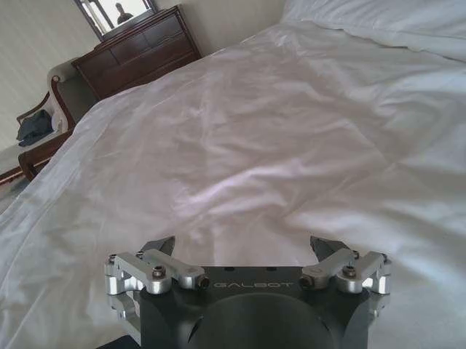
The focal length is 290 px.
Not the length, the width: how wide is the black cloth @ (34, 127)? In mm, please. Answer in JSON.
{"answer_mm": 244}
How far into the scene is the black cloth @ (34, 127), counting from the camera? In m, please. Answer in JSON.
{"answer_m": 2.912}
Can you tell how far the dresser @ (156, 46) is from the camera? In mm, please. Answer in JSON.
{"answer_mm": 2714}
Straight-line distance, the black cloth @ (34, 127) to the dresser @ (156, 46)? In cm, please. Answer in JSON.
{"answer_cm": 151.1}
